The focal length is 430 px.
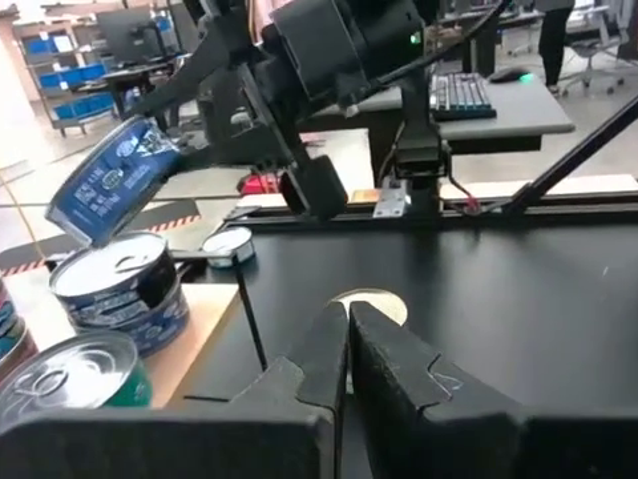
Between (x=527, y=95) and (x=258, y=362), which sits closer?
(x=258, y=362)

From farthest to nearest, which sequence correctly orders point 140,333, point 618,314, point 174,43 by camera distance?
point 174,43 → point 618,314 → point 140,333

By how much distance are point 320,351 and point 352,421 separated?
1.201 feet

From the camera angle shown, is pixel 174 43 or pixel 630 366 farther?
pixel 174 43

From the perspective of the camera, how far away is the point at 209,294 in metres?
0.367

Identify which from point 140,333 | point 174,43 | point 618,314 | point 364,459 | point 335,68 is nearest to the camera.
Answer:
point 335,68

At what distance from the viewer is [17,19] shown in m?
5.022

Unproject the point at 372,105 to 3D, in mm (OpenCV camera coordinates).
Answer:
(119, -298, 966)

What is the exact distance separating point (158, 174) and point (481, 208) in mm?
582

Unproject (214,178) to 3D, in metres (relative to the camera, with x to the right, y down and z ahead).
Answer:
(-0.931, -0.537, 3.812)

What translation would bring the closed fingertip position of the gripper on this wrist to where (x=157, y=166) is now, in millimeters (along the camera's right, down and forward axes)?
(-100, -62, 135)

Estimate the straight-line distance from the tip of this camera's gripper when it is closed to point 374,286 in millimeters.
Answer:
492

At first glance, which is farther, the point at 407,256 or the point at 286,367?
the point at 407,256

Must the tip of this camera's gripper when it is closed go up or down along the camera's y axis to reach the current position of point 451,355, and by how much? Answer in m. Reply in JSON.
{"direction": "down", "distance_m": 0.104}

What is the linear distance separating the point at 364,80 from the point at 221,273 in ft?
1.705

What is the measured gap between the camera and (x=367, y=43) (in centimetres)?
28.5

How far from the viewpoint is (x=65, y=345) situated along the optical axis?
0.921ft

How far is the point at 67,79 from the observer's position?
5.437 m

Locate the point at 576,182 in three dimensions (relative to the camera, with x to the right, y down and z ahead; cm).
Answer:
(45.3, -10.0, 76.7)

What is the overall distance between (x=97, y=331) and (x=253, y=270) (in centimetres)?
40.4

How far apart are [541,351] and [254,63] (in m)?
0.397

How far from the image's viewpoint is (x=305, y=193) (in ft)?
0.898

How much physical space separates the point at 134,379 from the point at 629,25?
18.419ft

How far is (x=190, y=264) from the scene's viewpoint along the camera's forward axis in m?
0.702

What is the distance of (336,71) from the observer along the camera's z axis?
0.222m

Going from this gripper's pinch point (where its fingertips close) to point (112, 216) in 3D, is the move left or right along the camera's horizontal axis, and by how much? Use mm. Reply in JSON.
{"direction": "left", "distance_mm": 122}

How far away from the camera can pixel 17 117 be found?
5171 millimetres
